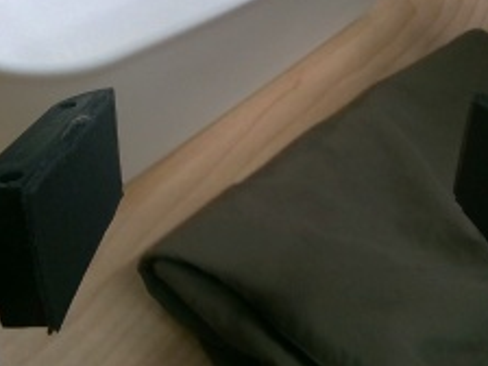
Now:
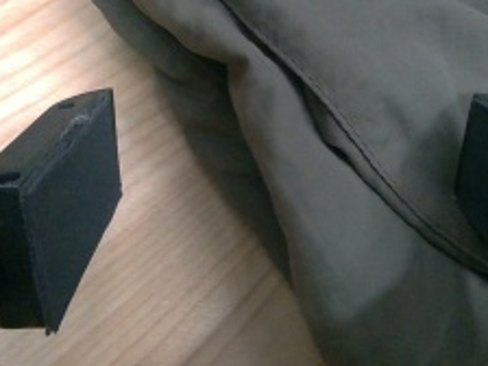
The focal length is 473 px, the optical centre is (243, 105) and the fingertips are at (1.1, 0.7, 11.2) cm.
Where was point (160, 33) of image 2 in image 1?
[204, 323]
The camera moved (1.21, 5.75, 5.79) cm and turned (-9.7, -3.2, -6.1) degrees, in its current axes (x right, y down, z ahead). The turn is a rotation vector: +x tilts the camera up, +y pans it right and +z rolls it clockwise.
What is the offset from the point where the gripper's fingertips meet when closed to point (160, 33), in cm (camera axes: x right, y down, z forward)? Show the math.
In image 1: (204, 323)
Lens distortion: small
With the camera's turn undone = (204, 323) rotated by (9.7, 3.2, 6.1) degrees = (215, 228)
Disparity in y = 228 - 33 = 195 px
Pixels from centre = 228 - 105 = 123 px
Depth = (focal length * move down - pixels from centre * move ahead) / disparity = (473 * 5.75 - 123 * 5.79) / 195 = (2719.75 - 712.17) / 195 = 2007.58 / 195 = 10.3 cm
Right of the camera = (x - centre x) * depth / focal length = (160 - 243) * 10.3 / 473 = -1.8 cm
Down from the camera = (y - centre y) * depth / focal length = (33 - 105) * 10.3 / 473 = -1.6 cm
From the fingertips = (right, down, depth) - fingertips = (-1.8, -1.6, 10.3) - (1.1, 0.7, 11.2) = (-2.9, -2.3, -0.9) cm
If I closed now, would that point be between the fingertips? no
